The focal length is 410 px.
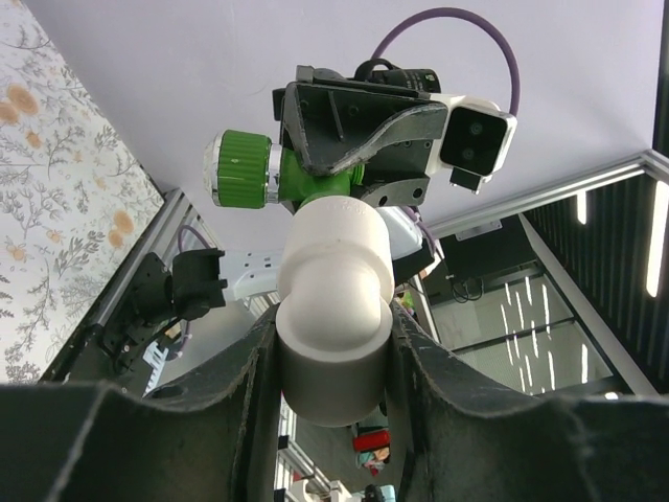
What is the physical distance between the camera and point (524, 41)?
0.70m

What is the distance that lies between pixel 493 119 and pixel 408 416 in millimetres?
242

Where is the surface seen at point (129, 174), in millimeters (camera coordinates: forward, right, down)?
(693, -361, -133)

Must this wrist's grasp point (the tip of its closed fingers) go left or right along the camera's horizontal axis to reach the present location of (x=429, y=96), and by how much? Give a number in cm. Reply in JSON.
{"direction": "right", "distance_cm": 5.9}

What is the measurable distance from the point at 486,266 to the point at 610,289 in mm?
3344

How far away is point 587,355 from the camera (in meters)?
4.08

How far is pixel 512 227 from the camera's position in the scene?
1.04 m

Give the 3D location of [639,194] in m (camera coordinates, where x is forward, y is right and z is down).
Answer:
(2.898, 2.135, -0.416)

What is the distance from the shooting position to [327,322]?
4.22 inches

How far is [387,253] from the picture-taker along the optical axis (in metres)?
0.13

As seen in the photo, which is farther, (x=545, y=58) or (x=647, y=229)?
(x=647, y=229)

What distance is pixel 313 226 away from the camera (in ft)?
0.42

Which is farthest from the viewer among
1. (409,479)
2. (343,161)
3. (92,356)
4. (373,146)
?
(92,356)

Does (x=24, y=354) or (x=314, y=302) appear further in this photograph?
(x=24, y=354)

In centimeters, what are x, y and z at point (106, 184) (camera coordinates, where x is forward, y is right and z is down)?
(63.0, -36.4, -10.5)

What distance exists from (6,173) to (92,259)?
0.14 m

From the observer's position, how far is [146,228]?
0.71 meters

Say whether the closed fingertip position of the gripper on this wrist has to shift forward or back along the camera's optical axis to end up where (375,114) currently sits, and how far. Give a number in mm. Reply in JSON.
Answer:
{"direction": "forward", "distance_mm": 98}

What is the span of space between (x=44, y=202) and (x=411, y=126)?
0.49m

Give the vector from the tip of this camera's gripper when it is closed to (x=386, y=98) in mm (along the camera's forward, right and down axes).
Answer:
(96, 29, -111)

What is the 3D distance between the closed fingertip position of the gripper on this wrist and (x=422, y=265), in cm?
44.5

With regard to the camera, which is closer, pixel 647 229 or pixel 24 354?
pixel 24 354

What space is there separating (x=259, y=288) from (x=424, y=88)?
360 mm

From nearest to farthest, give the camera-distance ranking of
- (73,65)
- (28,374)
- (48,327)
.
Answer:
(28,374)
(48,327)
(73,65)

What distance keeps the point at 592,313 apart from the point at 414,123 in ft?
14.94

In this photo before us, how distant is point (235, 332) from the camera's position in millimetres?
121

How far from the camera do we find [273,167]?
0.640 ft
